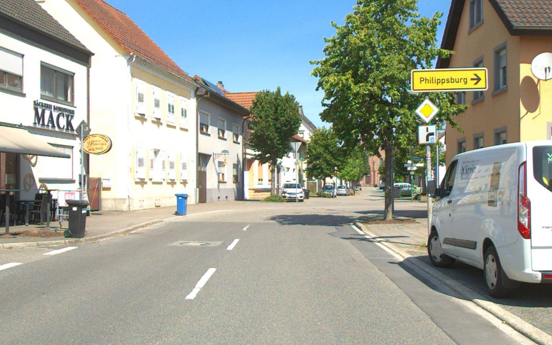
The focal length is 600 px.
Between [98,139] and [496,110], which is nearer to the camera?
[496,110]

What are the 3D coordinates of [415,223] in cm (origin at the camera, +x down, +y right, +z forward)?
(165, 479, 2057)

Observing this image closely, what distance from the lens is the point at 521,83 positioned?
64.2 feet

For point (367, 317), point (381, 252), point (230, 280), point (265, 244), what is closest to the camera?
point (367, 317)

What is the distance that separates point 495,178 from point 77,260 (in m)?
8.09

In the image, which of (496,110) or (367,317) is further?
(496,110)

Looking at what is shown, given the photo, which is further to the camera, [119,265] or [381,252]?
[381,252]

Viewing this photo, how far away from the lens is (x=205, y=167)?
41.8 metres

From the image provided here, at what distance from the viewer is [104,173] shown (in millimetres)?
29389

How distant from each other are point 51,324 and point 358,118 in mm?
14941

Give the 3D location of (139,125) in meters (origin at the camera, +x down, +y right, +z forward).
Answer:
(-2.24, -6.88, 30.62)

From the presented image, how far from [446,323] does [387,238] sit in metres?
9.78

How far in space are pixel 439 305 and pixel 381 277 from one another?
2247 millimetres

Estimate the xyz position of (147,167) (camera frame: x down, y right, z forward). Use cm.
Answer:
(-25, -668, 3149)

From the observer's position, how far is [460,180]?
9631 millimetres

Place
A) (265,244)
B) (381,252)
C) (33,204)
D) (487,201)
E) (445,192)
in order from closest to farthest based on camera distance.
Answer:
(487,201), (445,192), (381,252), (265,244), (33,204)

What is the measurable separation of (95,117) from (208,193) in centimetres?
1355

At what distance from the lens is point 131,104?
29.7 meters

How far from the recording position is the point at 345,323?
6.63m

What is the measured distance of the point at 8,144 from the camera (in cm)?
1805

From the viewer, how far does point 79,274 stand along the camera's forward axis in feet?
33.4

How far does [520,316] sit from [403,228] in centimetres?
1258

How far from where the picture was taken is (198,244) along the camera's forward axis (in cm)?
1550
